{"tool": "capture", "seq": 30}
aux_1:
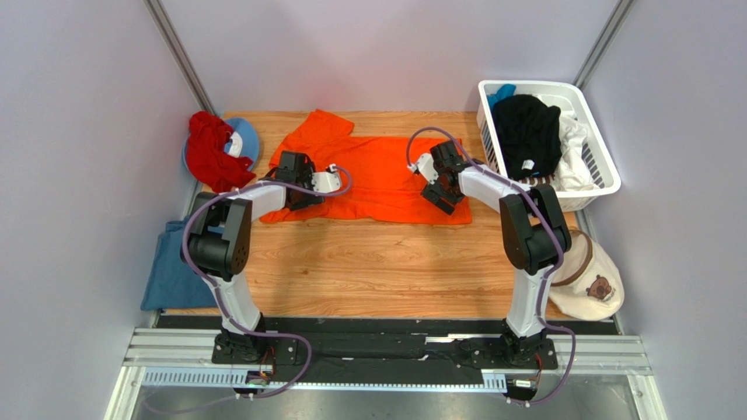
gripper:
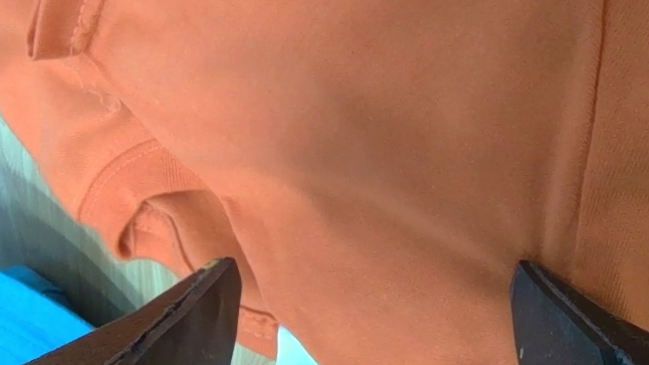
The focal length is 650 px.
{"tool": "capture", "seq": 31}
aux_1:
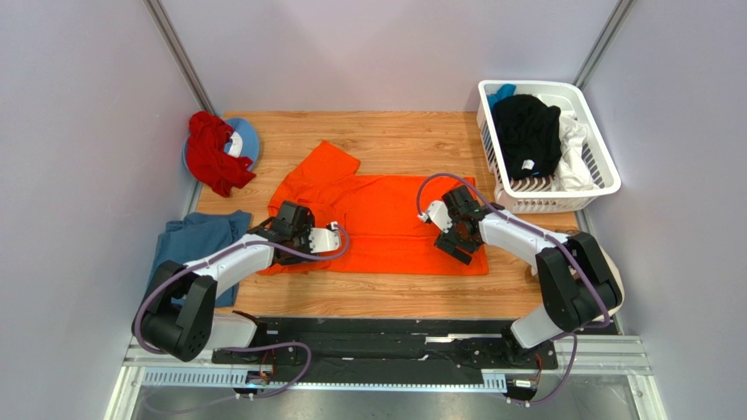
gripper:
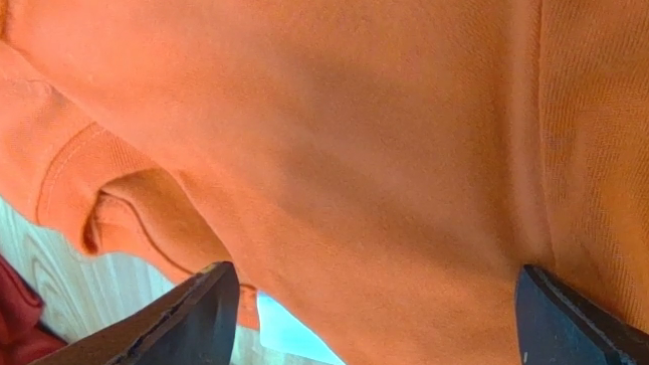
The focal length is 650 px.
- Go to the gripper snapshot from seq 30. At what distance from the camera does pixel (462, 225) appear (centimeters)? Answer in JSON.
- {"answer_cm": 14.8}
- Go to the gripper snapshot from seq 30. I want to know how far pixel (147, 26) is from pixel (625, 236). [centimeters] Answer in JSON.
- {"answer_cm": 13.8}
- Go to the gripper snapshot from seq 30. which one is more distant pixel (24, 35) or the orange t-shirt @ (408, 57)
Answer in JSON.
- {"answer": "pixel (24, 35)"}
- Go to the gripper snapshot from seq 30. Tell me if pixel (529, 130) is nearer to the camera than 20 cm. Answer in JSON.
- {"answer": true}
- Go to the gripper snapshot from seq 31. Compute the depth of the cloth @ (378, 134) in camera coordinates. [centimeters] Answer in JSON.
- {"answer_cm": 14.2}
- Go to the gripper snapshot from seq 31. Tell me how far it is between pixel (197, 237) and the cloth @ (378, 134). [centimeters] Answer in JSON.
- {"answer_cm": 7.8}
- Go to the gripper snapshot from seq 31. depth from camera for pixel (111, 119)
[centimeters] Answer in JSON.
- {"answer_cm": 18.6}
